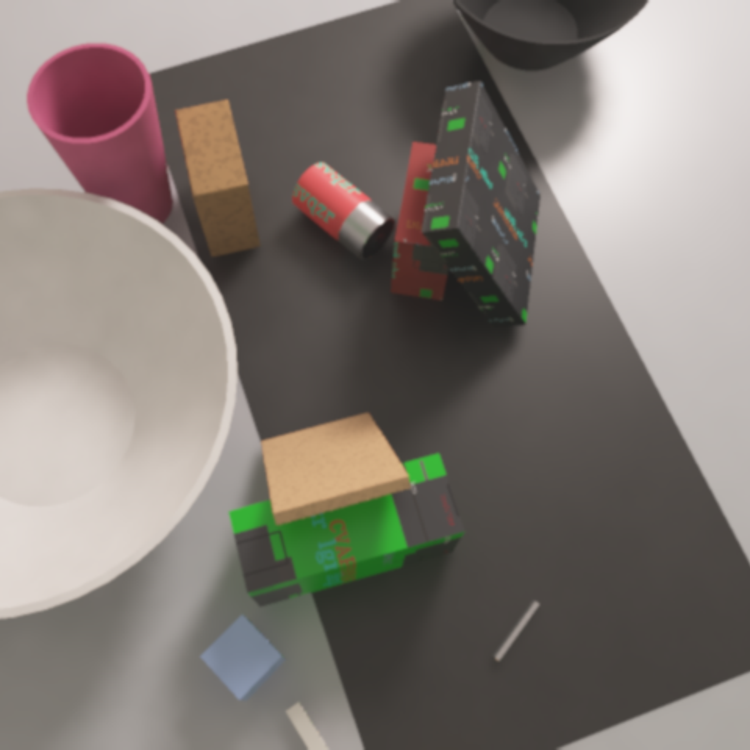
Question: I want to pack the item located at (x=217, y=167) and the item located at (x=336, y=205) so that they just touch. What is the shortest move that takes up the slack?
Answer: 1.0 inches

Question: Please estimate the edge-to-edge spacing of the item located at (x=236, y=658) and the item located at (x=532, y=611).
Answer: 4.4 inches

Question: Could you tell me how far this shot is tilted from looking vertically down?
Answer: 22 deg

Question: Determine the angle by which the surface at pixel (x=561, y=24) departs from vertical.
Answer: 90 deg

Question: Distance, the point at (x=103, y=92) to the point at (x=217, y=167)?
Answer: 3.4 inches

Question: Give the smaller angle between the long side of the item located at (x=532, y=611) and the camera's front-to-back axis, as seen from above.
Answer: 36 deg

